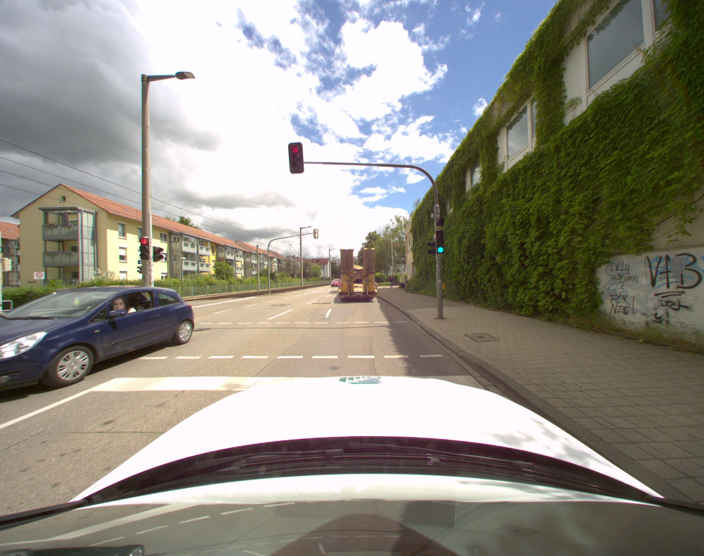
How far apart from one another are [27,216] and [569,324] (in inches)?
1769

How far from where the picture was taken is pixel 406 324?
896 cm

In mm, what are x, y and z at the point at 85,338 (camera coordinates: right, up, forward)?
(-4392, -998, 4259)

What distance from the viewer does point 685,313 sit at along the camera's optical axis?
15.0ft

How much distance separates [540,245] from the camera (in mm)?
8097

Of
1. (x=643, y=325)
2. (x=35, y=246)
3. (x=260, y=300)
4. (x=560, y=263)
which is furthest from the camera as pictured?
(x=35, y=246)

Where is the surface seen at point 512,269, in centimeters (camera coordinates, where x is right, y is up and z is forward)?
(522, 24, 882)

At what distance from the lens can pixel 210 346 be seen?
6.35m

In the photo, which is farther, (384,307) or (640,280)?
(384,307)

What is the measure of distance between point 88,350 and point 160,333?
148 cm

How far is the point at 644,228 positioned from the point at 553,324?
2.95m

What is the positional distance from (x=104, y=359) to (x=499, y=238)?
1138 cm

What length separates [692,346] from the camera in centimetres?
429

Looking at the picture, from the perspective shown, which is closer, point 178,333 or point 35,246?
point 178,333

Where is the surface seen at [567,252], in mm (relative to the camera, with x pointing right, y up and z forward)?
(5643, 626, 7056)

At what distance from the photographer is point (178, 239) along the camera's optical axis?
119ft

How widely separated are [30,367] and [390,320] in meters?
8.52

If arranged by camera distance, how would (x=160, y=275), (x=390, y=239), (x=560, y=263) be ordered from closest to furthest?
(x=560, y=263), (x=160, y=275), (x=390, y=239)

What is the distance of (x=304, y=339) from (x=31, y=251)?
126 feet

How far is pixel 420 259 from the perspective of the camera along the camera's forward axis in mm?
24763

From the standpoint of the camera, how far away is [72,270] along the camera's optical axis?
2709 cm

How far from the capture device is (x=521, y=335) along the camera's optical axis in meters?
6.11

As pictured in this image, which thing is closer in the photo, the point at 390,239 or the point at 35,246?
the point at 35,246
